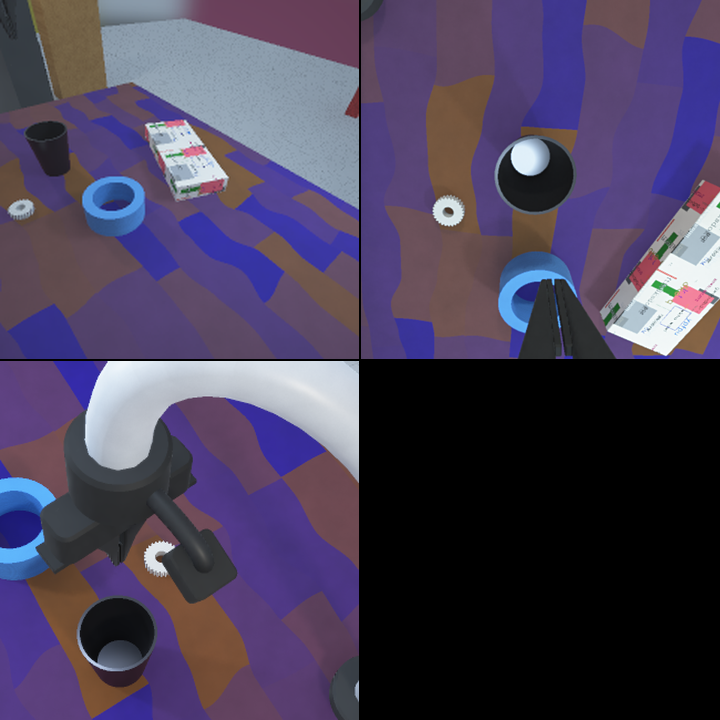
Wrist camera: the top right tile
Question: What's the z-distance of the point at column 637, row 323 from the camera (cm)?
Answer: roughly 41.6 cm

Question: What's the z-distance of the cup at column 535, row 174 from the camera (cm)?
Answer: roughly 37.3 cm

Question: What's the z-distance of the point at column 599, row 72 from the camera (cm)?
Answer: roughly 34.9 cm

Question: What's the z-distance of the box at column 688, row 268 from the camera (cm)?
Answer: roughly 39.4 cm

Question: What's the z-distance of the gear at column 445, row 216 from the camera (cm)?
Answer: roughly 37.1 cm

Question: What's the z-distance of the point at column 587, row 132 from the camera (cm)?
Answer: roughly 36.8 cm

